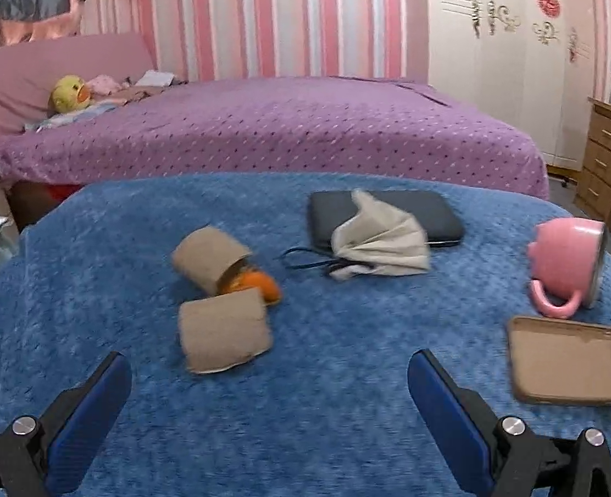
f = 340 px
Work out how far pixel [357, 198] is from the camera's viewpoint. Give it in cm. 29.5 cm
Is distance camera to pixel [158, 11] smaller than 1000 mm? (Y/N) N
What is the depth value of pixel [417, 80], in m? 2.240 m
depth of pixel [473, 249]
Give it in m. 0.315 m
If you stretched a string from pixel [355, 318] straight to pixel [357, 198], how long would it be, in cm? 11.0 cm
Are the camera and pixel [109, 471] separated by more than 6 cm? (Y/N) Y
